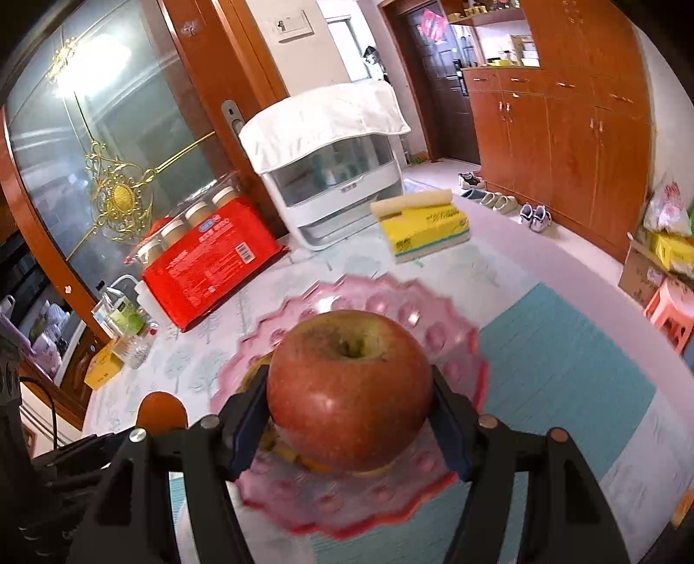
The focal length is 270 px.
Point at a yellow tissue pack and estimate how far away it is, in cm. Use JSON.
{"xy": [415, 231], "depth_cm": 38.3}
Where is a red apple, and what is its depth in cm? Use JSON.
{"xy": [350, 384], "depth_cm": 8.3}
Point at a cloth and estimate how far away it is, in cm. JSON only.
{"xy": [302, 124], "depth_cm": 36.7}
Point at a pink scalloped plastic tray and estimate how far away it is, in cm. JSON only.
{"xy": [336, 504], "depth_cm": 16.1}
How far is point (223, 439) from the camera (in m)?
0.07
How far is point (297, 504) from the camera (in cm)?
16.2
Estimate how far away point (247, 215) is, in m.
0.51
